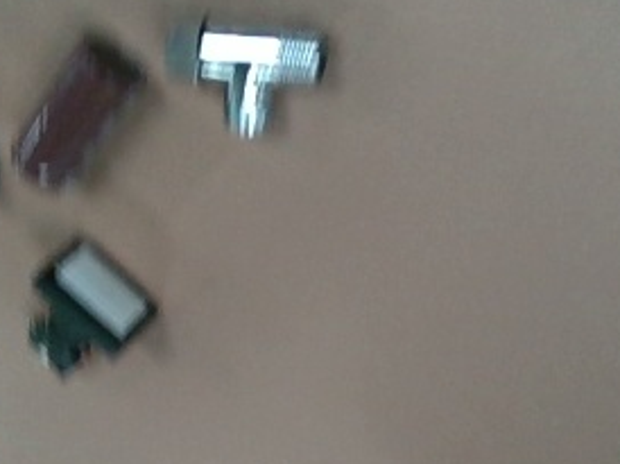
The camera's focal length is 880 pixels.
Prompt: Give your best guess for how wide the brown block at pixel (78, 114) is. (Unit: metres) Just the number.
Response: 0.031

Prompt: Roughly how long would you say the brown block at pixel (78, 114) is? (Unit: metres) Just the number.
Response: 0.065

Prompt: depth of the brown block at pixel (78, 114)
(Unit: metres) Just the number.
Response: 0.342

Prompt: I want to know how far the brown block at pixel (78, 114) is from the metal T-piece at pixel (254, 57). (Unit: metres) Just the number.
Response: 0.076

